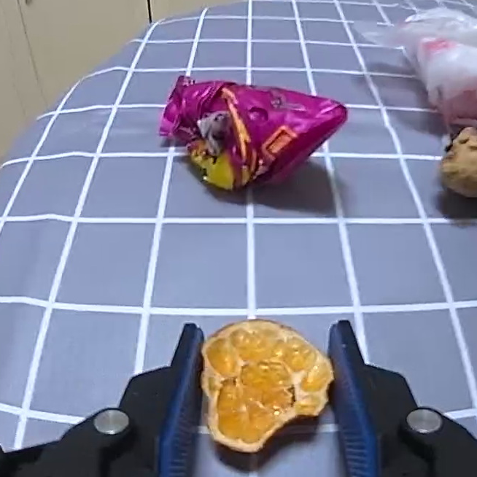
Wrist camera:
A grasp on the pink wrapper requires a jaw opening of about 3.9 cm.
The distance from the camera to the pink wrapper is 15.9 cm.
